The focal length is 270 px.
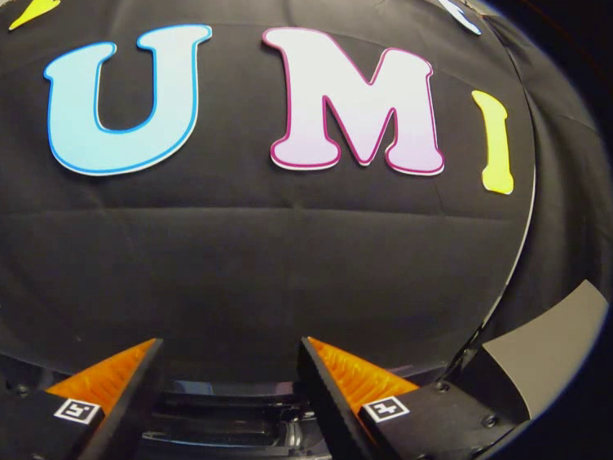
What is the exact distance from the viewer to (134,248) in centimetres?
36.2

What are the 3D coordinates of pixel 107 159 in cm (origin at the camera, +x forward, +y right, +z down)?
(31.5, -29.7, -13.4)

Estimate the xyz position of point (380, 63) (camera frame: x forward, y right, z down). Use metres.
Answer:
(0.403, 0.169, -0.359)

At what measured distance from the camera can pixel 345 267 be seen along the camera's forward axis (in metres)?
0.473

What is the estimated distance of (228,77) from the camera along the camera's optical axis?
34.4cm

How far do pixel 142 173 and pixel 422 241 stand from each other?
1.723 ft

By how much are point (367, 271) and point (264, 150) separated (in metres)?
0.302

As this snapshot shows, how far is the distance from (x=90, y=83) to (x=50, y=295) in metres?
0.482

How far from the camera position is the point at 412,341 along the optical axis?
0.594 meters

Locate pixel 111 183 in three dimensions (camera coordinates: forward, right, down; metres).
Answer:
(0.326, -0.294, -0.090)

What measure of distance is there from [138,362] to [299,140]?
392mm

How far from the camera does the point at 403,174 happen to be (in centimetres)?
46.4

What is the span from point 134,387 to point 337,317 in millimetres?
464

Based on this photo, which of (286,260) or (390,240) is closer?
(286,260)

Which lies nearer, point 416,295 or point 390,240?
point 390,240

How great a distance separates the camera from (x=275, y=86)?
36.8 cm

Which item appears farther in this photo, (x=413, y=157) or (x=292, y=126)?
(x=413, y=157)

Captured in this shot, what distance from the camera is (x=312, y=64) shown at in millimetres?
374

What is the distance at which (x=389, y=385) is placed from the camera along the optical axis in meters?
0.093

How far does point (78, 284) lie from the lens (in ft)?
1.135

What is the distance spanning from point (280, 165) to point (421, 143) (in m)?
0.286
